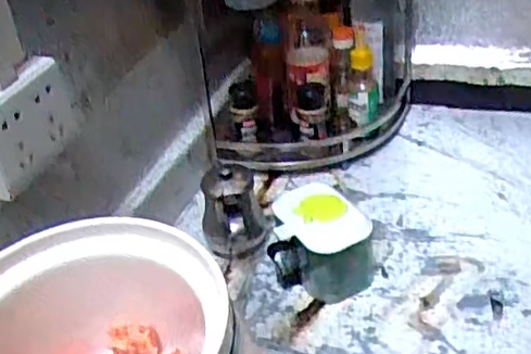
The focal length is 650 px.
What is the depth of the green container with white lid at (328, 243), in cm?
72.8
